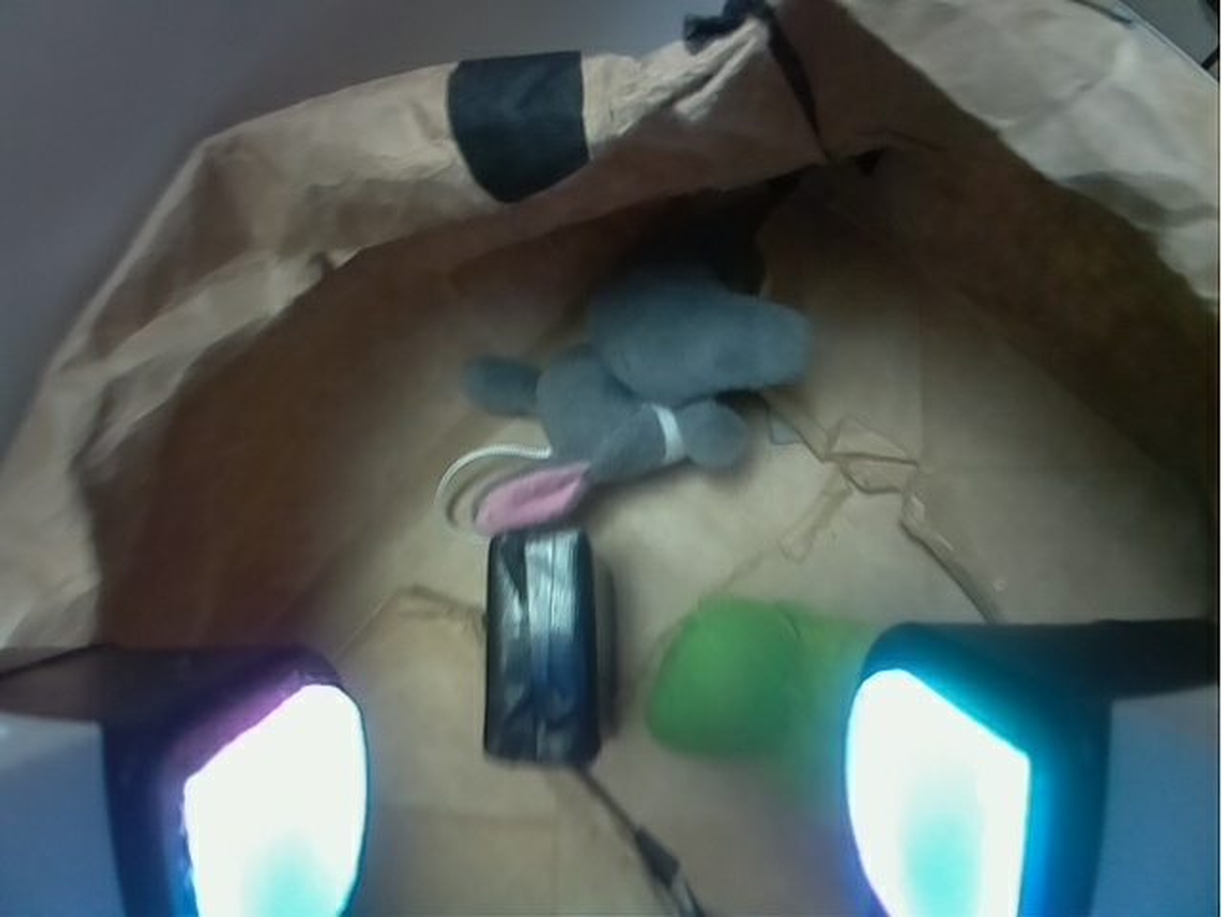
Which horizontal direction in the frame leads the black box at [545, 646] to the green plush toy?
right
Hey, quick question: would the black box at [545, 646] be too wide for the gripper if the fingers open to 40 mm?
no
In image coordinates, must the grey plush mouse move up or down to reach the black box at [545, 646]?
down
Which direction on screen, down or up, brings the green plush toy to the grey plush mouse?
up
